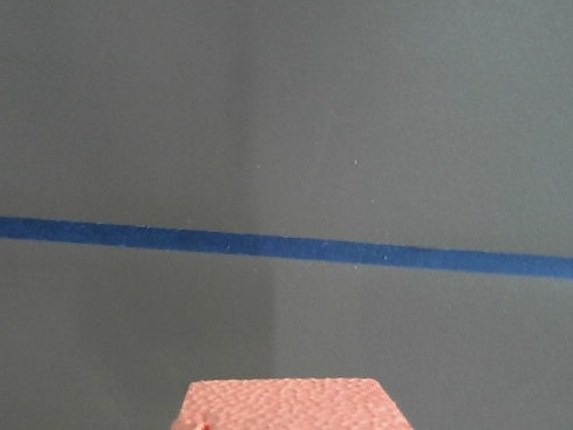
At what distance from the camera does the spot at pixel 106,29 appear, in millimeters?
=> The depth of the spot at pixel 106,29 is 245 mm.
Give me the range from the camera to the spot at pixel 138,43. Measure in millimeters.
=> The distance between the lens and the spot at pixel 138,43 is 246 mm.
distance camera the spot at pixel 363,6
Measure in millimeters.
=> From the viewpoint of this photo, the spot at pixel 363,6 is 253 mm away.
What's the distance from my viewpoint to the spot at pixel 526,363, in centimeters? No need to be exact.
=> Relative to the camera, the spot at pixel 526,363 sits at a depth of 25 cm.
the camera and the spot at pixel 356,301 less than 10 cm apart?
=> nope
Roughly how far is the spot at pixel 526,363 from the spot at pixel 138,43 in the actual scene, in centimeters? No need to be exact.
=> Straight-line distance, the spot at pixel 526,363 to the spot at pixel 138,43: 23 cm.
